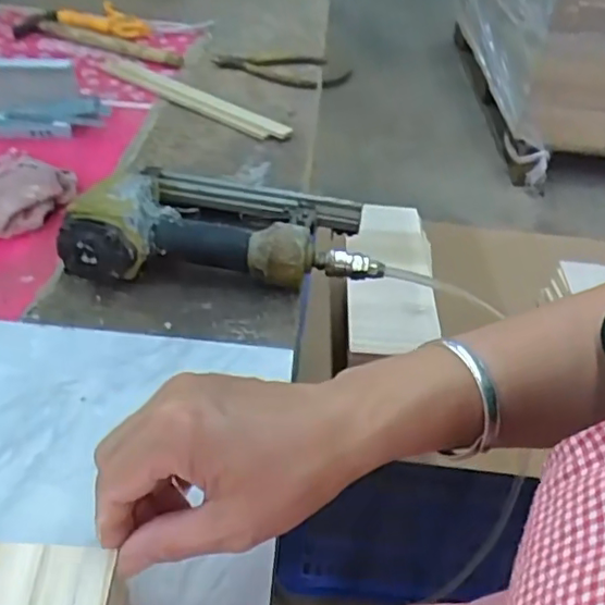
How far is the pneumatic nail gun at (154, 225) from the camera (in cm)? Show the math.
Edges: (59, 254), (385, 266)
Physical size parallel to the image plane ≈ 28.4 cm
Size in pixels = √((385 − 59)² + (266 − 254)²) = 326 px
Focal length ≈ 640 px
Depth = focal length × physical size / size in pixels = 640 × 28.4 / 326 = 55.8 cm
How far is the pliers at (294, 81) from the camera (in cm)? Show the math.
Edges: (212, 61), (350, 78)
Physical size parallel to the image plane ≈ 18.6 cm
Size in pixels = √((350 − 212)² + (78 − 61)²) = 139 px
Depth = focal length × physical size / size in pixels = 640 × 18.6 / 139 = 85.6 cm
